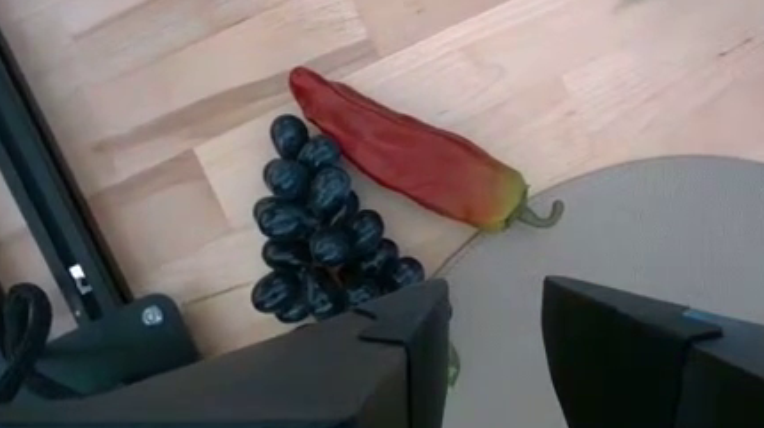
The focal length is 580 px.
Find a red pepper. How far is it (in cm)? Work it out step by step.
Location: (414, 157)
Edge pixels: (296, 98), (550, 225)
Apparent size = sqrt((550 - 296)^2 + (225 - 98)^2) = 284 px
Real size: about 14.3 cm
Distance = focal length * real size / apparent size = 580 * 14.3 / 284 = 29.2 cm
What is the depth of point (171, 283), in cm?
28.6
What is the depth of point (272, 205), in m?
0.257
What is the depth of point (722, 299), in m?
0.313
